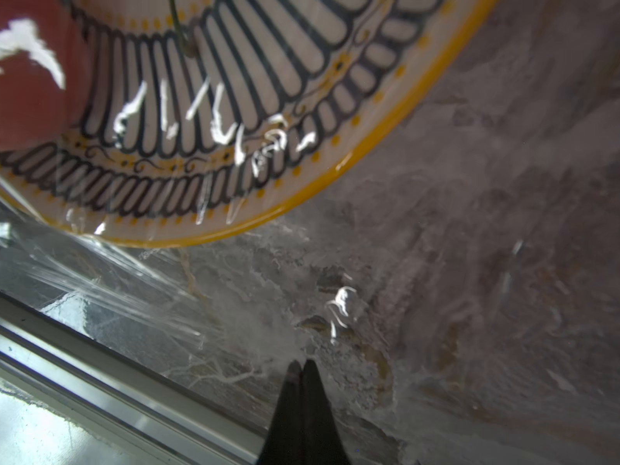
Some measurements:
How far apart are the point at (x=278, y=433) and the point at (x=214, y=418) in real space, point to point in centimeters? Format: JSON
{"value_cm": 13.2}
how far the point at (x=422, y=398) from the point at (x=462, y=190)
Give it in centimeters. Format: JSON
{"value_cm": 8.7}
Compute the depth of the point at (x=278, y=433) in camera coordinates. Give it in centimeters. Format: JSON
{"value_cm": 6.4}
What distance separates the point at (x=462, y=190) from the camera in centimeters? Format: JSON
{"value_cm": 8.6}
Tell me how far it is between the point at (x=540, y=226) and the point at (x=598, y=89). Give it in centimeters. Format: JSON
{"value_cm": 3.6}
